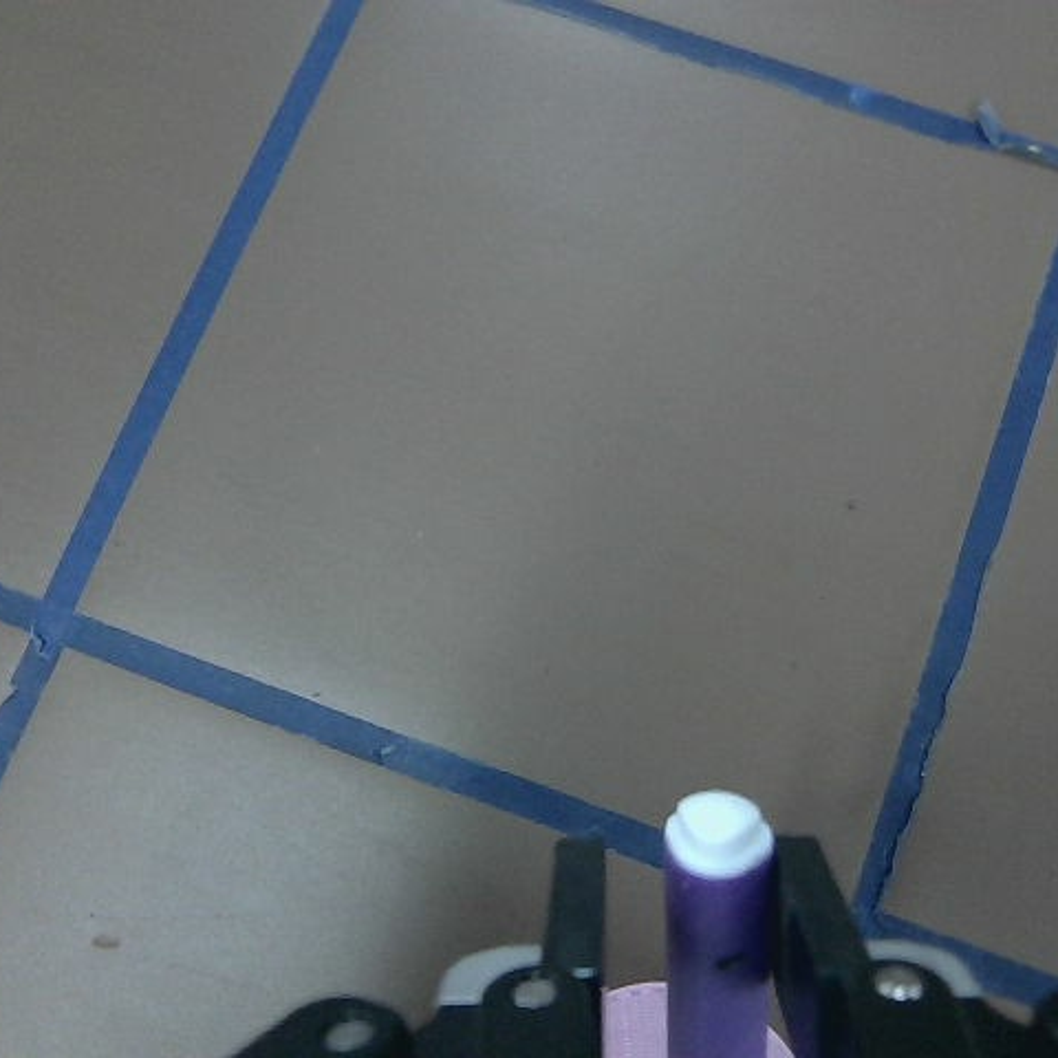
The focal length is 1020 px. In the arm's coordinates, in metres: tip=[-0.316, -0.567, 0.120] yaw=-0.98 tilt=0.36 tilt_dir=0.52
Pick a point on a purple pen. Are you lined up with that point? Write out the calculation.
Purple pen: pixel (717, 832)
Going straight down, the gripper lands at: (686, 899)
Gap right in the image ≈ 0.004 m
Gap up in the image ≈ 0.011 m
Image right, in the arm's axes = (cos(yaw), sin(yaw)) = (cos(-0.98), sin(-0.98)) = (0.557, -0.830)
Image up, in the arm's axes = (-sin(yaw), cos(yaw)) = (0.830, 0.557)
Move = gap right · image right + gap up · image up = 0.004 · (0.557, -0.830) + 0.011 · (0.830, 0.557) = (0.011, 0.003) m
Target = tip + move = (-0.316, -0.567) + (0.011, 0.003) = (-0.305, -0.564) m
Distance to move = √(0.011² + 0.003²) = 0.011 m
Lined up (within 0.02 m)? 0.011 < 0.02, so yes
